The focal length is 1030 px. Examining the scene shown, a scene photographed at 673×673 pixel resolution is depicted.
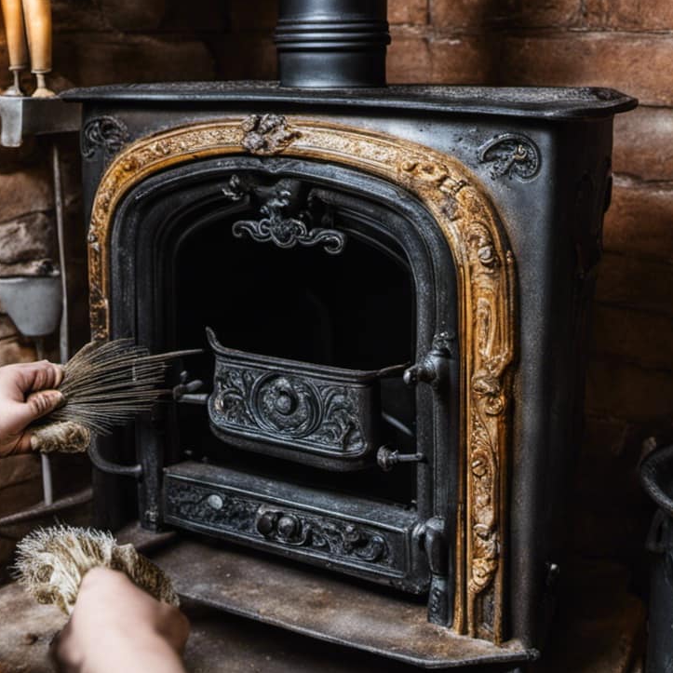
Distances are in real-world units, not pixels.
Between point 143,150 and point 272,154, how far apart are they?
8.9 inches

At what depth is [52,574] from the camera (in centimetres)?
113

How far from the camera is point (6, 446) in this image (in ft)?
4.69

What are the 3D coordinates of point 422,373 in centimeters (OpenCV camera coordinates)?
(11, 5, 137)

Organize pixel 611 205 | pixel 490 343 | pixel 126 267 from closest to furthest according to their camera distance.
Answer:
1. pixel 490 343
2. pixel 126 267
3. pixel 611 205

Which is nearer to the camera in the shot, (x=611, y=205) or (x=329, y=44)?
(x=329, y=44)

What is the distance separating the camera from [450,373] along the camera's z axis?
1376 mm

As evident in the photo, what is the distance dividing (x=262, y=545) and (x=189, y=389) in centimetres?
27

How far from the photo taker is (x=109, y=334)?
1.64m

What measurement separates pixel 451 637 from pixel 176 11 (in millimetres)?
1384

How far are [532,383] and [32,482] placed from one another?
3.53 feet

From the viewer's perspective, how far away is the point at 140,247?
5.19 ft

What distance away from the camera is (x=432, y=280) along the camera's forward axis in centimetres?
137

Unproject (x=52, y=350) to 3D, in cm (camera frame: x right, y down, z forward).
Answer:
(-54, 3, 195)

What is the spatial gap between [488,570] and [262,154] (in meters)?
0.65

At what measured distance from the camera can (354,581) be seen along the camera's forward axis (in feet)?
5.31

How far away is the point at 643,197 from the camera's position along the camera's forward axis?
186 centimetres

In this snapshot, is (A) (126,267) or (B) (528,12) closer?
(A) (126,267)

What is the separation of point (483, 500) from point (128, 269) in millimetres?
644

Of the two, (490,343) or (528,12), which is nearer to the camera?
(490,343)

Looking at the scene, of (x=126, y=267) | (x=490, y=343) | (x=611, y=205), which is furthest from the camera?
(x=611, y=205)

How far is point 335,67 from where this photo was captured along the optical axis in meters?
1.53

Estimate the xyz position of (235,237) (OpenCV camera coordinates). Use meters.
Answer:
(-0.16, -0.16, 1.65)
